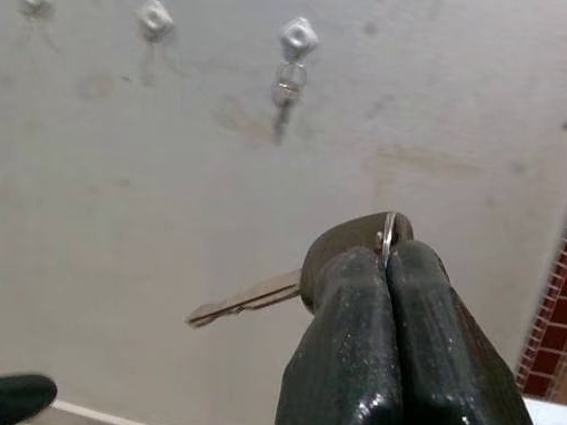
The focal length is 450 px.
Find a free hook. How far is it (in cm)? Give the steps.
Pixel: (155, 17)
Edges: (141, 5), (164, 35)
Span in the image = sqrt((164 - 141)**2 + (35 - 5)**2) = 38 px
Actual span ~ 5.8 cm
Depth = focal length * actual span / span in the image = 450 * 5.8 / 38 = 68.7 cm
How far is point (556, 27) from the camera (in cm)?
58.8
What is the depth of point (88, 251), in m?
0.885
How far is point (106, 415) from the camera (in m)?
1.016
